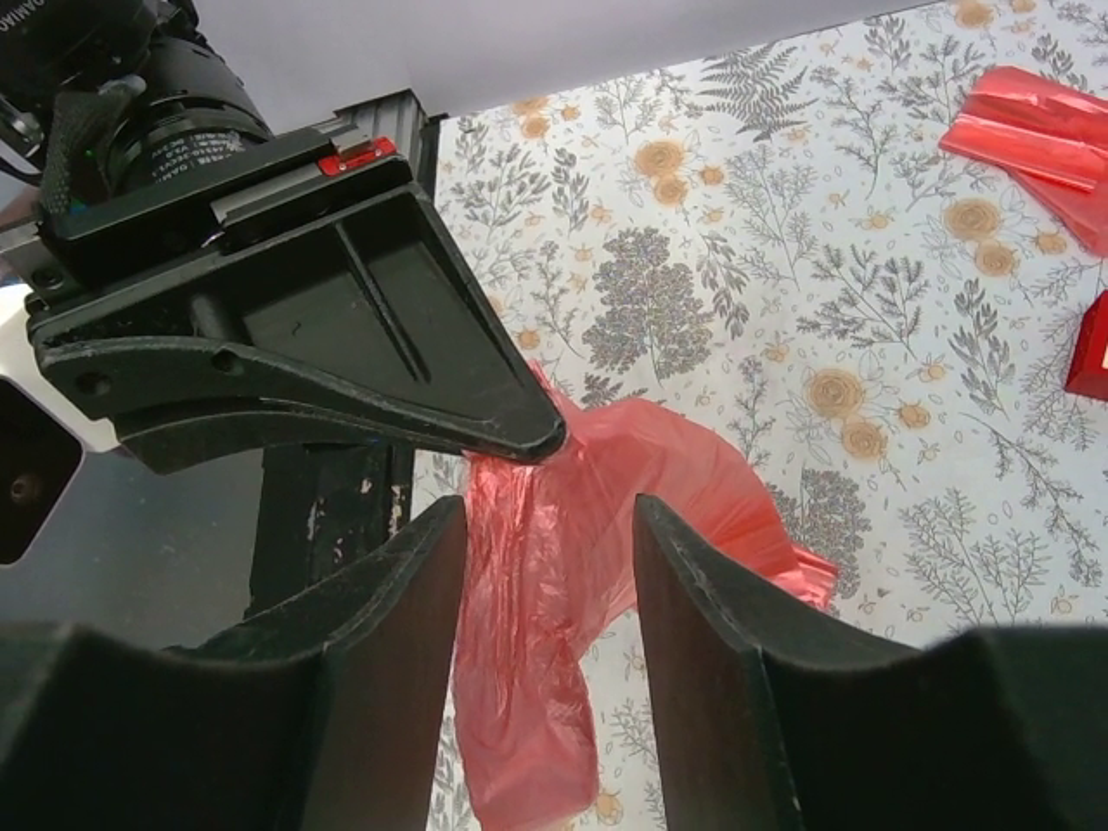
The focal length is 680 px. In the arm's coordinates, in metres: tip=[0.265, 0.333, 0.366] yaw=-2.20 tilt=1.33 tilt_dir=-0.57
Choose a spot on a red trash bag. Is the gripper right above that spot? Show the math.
Red trash bag: pixel (547, 572)
Spot straight below the gripper: (556, 520)
Error right in the picture ≈ -0.002 m
Error up in the picture ≈ -0.011 m
Picture right, in the arm's axes = (cos(yaw), sin(yaw)) = (cos(-2.20), sin(-2.20)) = (-0.589, -0.808)
Picture up, in the arm's axes = (-sin(yaw), cos(yaw)) = (0.808, -0.589)
Move = error right * picture right + error up * picture up = -0.002 * (-0.589, -0.808) + (-0.011) * (0.808, -0.589) = (-0.008, 0.008) m
Goal = tip + move = (0.265, 0.333) + (-0.008, 0.008) = (0.257, 0.341) m
Length of the move = sqrt((-0.008)^2 + 0.008^2) = 0.011 m
Lined up (within 0.02 m)? 0.011 < 0.02, so yes
